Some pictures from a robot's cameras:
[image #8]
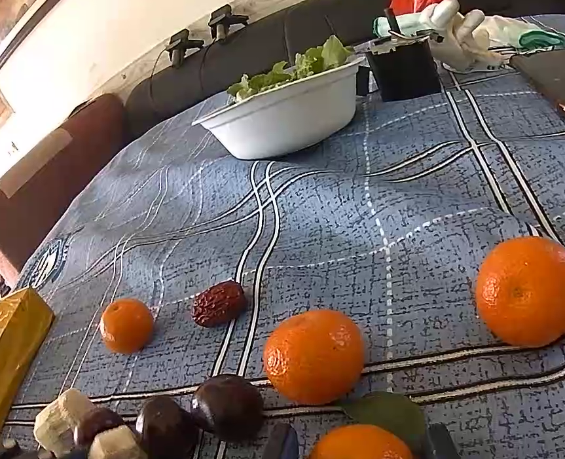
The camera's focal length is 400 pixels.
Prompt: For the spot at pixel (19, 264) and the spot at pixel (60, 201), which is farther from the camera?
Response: spot at pixel (60, 201)

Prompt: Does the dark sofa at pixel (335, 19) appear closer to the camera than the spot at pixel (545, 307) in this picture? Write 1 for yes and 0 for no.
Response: 0

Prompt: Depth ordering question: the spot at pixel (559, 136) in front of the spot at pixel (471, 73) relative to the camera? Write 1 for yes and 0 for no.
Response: 1

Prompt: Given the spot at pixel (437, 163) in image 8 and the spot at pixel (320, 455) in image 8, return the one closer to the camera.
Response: spot at pixel (320, 455) in image 8

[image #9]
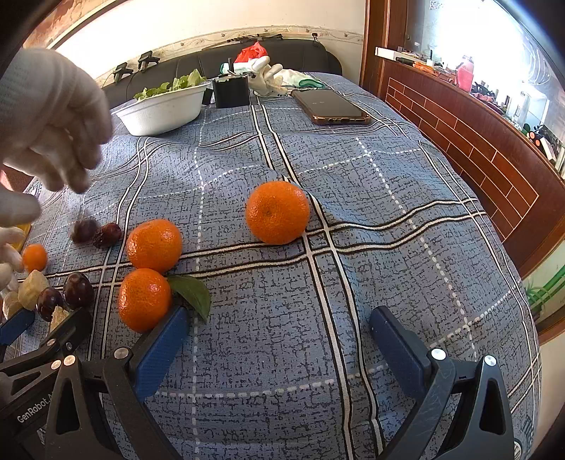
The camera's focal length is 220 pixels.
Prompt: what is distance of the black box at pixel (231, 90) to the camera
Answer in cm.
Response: 26.5

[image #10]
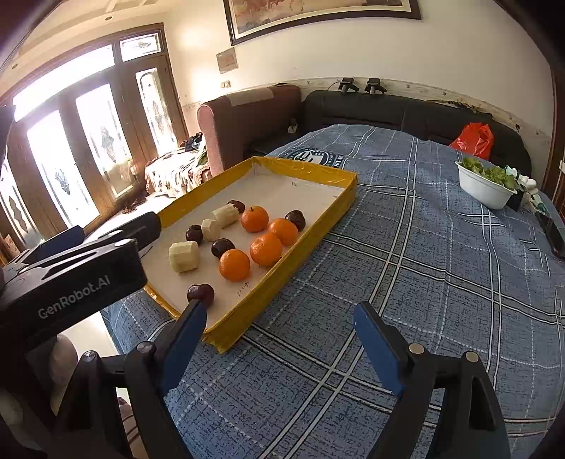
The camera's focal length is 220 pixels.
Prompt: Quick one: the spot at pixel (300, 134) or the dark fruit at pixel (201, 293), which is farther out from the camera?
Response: spot at pixel (300, 134)

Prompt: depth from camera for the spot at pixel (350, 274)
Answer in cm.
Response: 22.7

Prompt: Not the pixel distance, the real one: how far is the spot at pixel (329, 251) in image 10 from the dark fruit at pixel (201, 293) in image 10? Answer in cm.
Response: 15.5

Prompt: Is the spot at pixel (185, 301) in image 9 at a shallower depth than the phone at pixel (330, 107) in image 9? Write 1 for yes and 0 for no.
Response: 1

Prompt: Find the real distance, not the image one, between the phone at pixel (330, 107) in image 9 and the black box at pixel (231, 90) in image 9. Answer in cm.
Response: 15.1

